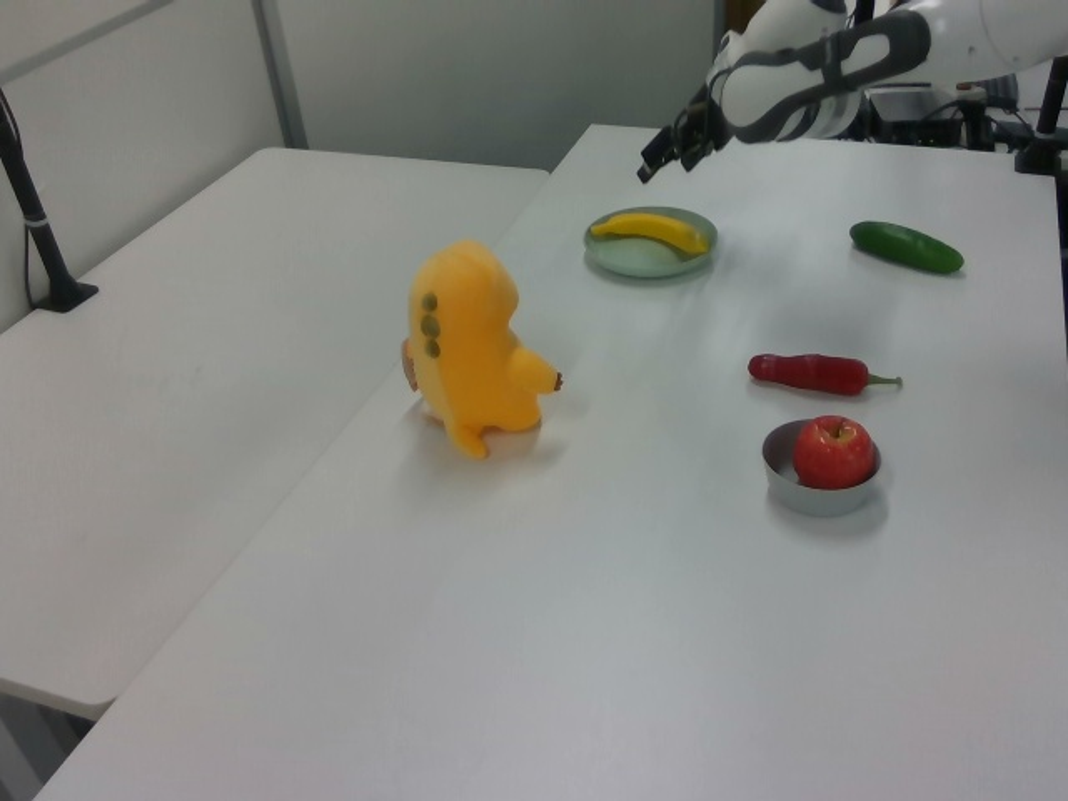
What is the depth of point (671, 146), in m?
1.353
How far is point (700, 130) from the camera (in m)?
1.350
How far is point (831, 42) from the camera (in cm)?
107.4
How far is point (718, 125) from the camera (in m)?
1.333
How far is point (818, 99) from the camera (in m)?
1.099
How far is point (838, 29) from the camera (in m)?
1.186
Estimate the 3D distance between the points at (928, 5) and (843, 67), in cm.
9.7
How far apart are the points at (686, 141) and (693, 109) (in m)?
0.043
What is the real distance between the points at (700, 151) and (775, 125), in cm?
32.1
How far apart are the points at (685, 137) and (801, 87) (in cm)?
27.5
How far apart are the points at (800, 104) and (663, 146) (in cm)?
27.8
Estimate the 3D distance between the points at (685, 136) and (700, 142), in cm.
2.7
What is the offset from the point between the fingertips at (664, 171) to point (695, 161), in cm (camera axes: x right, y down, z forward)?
4.4, -1.6, 0.7
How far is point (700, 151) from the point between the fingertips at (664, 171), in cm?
5.7
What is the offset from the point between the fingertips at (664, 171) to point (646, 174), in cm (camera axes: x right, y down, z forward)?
-3.2, 1.5, -4.6
